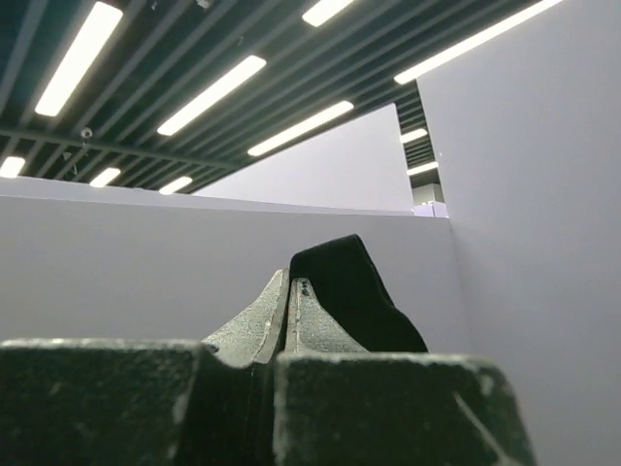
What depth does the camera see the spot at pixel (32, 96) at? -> 107 in
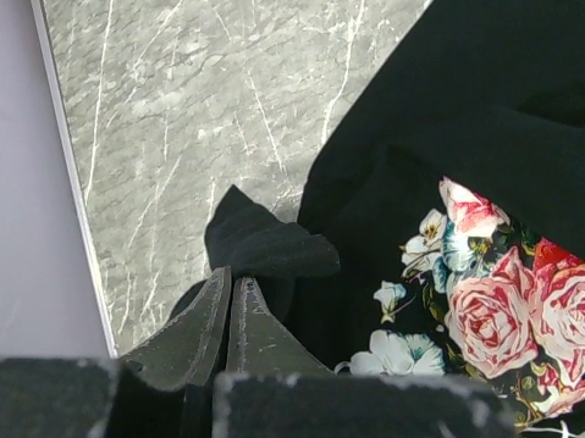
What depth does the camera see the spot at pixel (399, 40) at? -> 14 in
